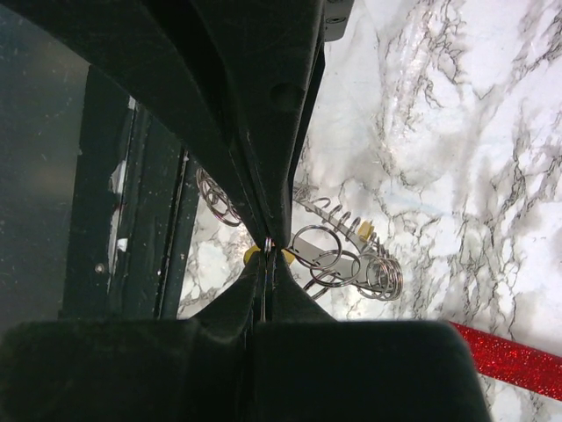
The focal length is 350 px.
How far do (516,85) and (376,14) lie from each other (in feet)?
0.475

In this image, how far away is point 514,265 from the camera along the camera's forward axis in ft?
1.092

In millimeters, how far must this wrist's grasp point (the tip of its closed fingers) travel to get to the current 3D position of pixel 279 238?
15

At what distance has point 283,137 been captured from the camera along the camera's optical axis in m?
0.092

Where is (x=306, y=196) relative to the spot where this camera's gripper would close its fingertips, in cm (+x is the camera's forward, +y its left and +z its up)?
(20.9, -3.0, 3.7)

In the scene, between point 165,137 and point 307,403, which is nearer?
point 307,403

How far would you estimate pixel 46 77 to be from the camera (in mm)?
389

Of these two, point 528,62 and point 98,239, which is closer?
point 528,62

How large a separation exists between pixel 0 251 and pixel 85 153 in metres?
0.182

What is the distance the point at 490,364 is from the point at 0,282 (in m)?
0.572

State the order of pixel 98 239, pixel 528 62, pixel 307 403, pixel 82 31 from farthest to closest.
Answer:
pixel 98 239, pixel 528 62, pixel 82 31, pixel 307 403

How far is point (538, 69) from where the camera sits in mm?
307

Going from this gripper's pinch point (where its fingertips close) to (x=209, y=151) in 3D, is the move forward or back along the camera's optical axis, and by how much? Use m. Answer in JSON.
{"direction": "back", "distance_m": 0.053}

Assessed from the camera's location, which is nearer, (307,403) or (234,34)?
(307,403)

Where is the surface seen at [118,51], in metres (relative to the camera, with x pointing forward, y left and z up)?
(0.063, 0.030, 0.030)

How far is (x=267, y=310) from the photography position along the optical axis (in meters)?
0.089

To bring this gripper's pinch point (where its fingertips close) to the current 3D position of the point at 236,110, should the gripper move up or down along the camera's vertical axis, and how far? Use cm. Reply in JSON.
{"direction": "up", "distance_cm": 4.5}

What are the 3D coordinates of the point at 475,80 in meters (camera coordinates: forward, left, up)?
(0.317, -0.178, 0.123)

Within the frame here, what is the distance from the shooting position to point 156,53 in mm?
64

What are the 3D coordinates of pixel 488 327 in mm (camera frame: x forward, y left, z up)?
(345, -208, -116)

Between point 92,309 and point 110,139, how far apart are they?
20.9 centimetres

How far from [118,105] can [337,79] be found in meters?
0.240

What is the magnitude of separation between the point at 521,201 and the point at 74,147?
1.568ft

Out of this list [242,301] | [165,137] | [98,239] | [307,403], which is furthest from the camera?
[98,239]

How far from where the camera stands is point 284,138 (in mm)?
92

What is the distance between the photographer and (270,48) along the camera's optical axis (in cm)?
6.4

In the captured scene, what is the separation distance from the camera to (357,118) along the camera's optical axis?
0.340 m
